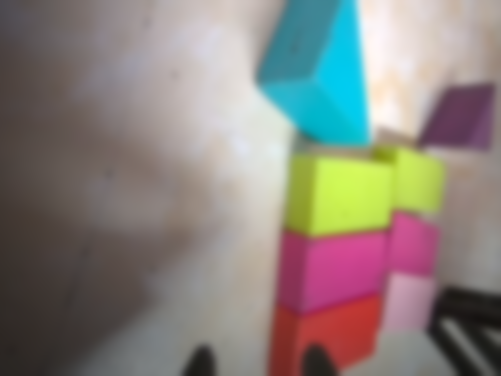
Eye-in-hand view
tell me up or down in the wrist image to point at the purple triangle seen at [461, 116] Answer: up
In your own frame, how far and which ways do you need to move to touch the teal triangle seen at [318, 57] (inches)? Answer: right by 0.8, up by 2.7 and forward by 1.9
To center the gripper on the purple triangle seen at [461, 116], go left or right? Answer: right
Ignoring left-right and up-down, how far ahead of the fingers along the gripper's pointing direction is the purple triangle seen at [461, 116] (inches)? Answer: 5.6
